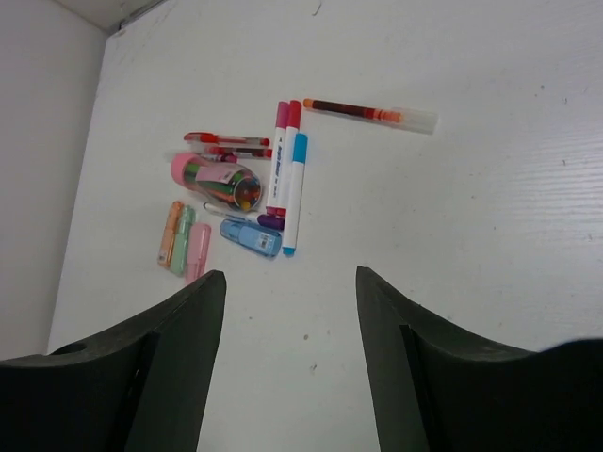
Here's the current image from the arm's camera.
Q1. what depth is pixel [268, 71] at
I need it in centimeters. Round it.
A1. 43 cm

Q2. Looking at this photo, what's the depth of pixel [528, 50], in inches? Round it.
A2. 11 in

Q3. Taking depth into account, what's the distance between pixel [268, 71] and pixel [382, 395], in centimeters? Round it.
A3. 41 cm

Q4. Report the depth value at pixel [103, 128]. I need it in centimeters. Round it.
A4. 66 cm

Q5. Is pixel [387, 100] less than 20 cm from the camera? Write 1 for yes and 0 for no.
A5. 0

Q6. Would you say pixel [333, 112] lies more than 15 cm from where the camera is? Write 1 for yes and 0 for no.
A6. 1

